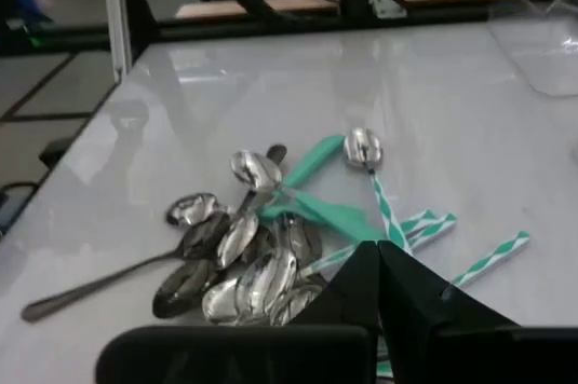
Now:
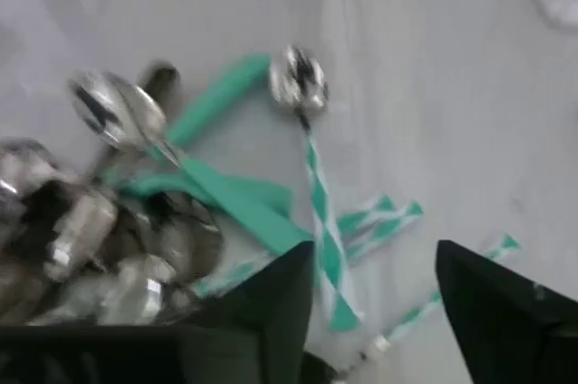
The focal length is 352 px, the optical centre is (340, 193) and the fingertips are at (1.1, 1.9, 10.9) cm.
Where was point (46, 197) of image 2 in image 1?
[214, 223]
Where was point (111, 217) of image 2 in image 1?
[253, 230]
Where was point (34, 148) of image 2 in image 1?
[209, 196]
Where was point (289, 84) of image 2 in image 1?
[357, 149]
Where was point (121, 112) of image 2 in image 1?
[260, 171]
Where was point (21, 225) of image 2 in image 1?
[200, 240]
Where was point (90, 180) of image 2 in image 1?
[239, 212]
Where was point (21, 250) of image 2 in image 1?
[203, 254]
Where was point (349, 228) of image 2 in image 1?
[407, 230]
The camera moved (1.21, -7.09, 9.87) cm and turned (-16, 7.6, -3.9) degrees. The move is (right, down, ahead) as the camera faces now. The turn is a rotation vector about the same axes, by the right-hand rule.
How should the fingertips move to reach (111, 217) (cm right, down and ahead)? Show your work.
Match in image 1: (253, 230)
Lens distortion: small
With the camera's turn undone = (253, 230) rotated by (16, -7.6, 3.9) degrees = (201, 122)
Parallax in y = 122 − 217 = -95 px
Pixels from centre = 122 − 193 = -71 px
Depth = (focal length × move down − pixels from centre × move ahead) ÷ parallax = (352 × (-7.09) − (-71) × 9.87) ÷ (-95) = (-2495.68 − (-700.77)) ÷ (-95) = -1794.91 ÷ (-95) = 18.9 cm
Right of the camera ≈ -12.5 cm
Down from the camera ≈ 1.3 cm
Offset = (right, down, depth) − fingertips = (-12.5, 1.3, 18.9) − (1.1, 1.9, 10.9) = (-13.6, -0.6, 8.0) cm
Is that point where the fingertips would close? no
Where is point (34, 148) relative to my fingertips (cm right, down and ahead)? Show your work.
Match in image 1: (209, 196)
Lens distortion: small
With the camera's turn undone = (209, 196) rotated by (16, -7.6, 3.9) degrees = (149, 80)
Parallax in x = 149 − 34 = 115 px
Pixels from centre = 149 − 340 = -191 px
Depth = (focal length × move right − pixels from centre × move ahead) ÷ parallax = (352 × 1.21 − (-191) × 9.87) ÷ 115 = (425.92 − (-1885.17)) ÷ 115 = 2311.09 ÷ 115 = 20.1 cm
Right of the camera ≈ -17.8 cm
Down from the camera ≈ -2.6 cm
Offset = (right, down, depth) − fingertips = (-17.8, -2.6, 20.1) − (1.1, 1.9, 10.9) = (-18.9, -4.5, 9.2) cm
Is that point where the fingertips would close? no
